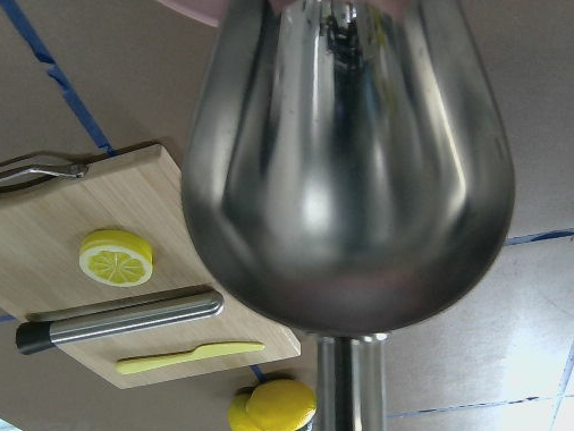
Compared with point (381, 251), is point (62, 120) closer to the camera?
No
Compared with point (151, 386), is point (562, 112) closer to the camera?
Yes
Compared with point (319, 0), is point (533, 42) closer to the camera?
No
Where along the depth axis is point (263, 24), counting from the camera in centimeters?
11.9
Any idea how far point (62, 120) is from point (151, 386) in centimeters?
44.5
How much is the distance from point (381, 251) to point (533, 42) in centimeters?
28.7
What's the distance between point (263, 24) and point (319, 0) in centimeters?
1.4
